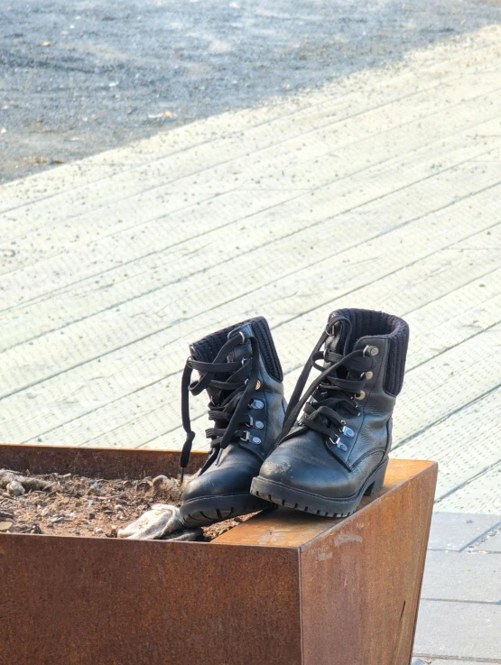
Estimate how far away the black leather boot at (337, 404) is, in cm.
231.6
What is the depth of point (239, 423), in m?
2.369
